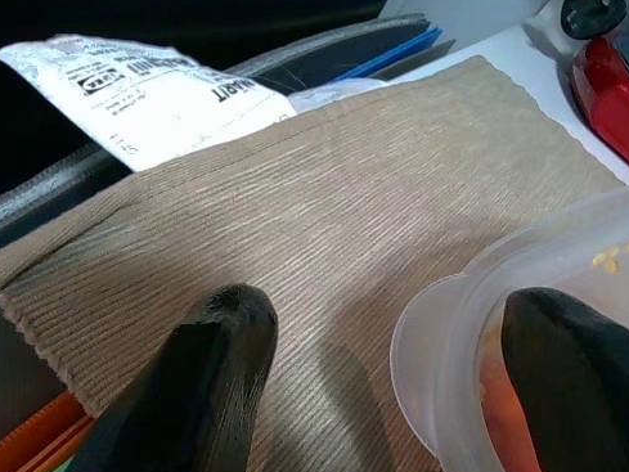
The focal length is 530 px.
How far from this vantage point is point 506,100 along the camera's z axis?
1.110ft

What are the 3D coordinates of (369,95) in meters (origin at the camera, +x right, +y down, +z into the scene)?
(0.026, -0.065, 0.248)

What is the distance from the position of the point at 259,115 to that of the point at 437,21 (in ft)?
1.73

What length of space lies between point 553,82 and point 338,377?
371 millimetres

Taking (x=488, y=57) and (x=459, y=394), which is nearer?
(x=459, y=394)

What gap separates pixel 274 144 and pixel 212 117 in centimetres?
2.6

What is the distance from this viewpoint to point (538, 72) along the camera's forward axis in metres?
0.42

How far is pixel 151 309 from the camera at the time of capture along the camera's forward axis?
132mm

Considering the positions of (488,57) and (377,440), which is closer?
(377,440)

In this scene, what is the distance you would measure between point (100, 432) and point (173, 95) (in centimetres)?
12.8

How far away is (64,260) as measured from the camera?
0.416 ft

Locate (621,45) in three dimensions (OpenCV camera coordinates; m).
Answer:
(0.251, -0.156, 0.421)

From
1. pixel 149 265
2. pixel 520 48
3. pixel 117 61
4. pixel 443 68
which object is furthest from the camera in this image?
pixel 520 48

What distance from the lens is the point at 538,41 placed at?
0.48 metres

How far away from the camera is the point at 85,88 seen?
160 millimetres

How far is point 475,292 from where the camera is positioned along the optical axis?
0.392 ft

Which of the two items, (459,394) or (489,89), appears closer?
(459,394)

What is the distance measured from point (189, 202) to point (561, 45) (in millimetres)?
458

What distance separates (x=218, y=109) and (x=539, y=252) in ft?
0.37

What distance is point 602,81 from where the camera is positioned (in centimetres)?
38.9

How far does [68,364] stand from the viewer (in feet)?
0.38

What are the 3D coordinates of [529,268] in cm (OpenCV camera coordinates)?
(5.2, 0.8, 12.3)

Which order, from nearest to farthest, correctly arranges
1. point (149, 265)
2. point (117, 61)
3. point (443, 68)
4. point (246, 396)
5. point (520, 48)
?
point (246, 396) < point (149, 265) < point (117, 61) < point (443, 68) < point (520, 48)
